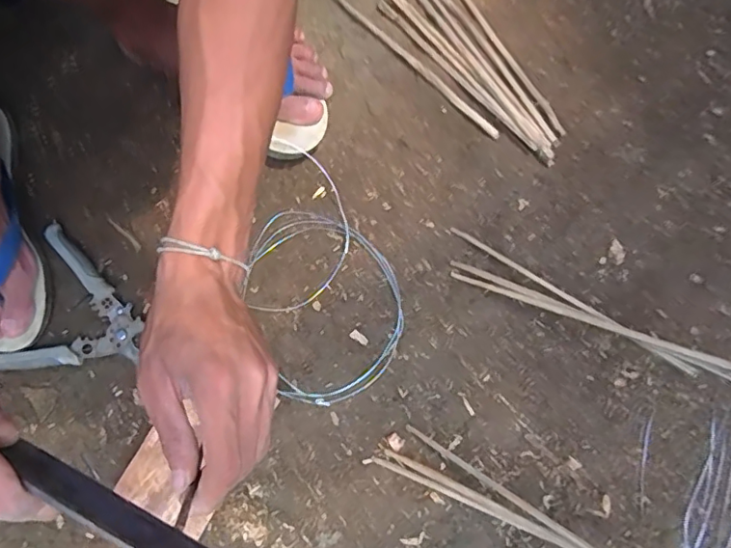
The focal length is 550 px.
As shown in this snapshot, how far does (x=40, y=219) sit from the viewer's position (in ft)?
1.823

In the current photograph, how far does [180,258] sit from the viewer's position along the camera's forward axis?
33.5 cm

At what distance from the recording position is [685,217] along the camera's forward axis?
1.994ft

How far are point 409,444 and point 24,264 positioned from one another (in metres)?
0.413

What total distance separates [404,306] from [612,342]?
0.207 meters

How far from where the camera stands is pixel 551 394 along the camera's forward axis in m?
0.566

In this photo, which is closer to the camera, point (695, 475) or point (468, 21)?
point (695, 475)

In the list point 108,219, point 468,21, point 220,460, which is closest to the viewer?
point 220,460

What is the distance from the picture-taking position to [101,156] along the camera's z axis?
57.0cm

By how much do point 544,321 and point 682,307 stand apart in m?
0.141

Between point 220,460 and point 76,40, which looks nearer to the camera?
point 220,460

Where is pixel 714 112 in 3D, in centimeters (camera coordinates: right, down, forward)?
(36.7, -17.2, 63.6)

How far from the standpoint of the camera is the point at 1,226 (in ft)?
1.613

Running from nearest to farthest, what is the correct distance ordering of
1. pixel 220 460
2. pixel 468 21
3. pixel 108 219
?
pixel 220 460, pixel 108 219, pixel 468 21

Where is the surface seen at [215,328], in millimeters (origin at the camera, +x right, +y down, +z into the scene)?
(-90, 32, 319)

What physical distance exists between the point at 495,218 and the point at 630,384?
0.207 metres

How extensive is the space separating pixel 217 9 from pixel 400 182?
0.288 meters

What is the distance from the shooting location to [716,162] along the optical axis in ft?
2.039

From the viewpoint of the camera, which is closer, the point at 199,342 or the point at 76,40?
the point at 199,342

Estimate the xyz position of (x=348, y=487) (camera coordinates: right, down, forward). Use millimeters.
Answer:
(-19, 205, 533)

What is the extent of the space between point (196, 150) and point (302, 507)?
35.5cm

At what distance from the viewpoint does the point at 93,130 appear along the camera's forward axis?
57.8 cm

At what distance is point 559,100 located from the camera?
0.616 metres
